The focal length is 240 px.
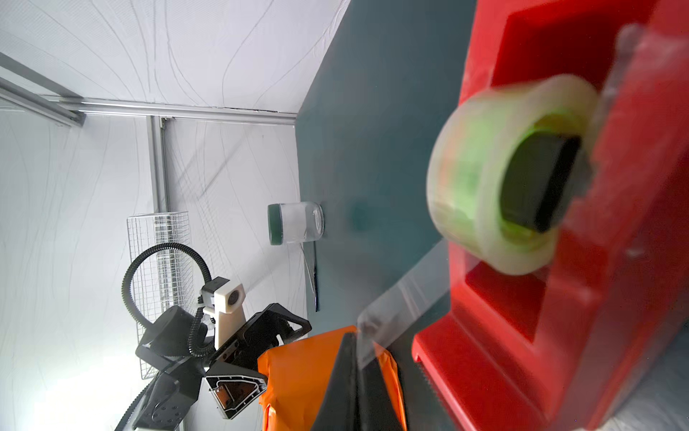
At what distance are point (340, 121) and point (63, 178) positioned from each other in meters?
0.760

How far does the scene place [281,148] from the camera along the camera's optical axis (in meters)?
0.826

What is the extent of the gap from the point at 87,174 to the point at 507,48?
932 millimetres

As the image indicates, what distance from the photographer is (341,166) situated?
0.400 m

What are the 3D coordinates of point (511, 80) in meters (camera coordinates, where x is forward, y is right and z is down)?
(0.075, 0.051, -0.038)

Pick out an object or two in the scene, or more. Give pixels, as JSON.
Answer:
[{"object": "tape strip", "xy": [403, 298]}]

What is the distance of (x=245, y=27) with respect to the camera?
0.421 m

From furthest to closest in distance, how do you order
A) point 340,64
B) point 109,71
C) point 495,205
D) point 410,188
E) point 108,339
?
point 108,339 > point 109,71 > point 340,64 > point 410,188 > point 495,205

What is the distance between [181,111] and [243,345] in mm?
654

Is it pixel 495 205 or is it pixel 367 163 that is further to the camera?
pixel 367 163

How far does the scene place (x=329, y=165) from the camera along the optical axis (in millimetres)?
460

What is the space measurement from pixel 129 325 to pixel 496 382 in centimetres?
90.9

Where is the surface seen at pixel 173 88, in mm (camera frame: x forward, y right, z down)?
(596, -433, -284)

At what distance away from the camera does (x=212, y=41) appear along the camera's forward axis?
447mm

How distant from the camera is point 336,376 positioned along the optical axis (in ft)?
0.245

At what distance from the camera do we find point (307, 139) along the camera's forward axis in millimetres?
642

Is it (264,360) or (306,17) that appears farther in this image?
(306,17)

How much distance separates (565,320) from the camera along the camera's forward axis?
0.067 meters
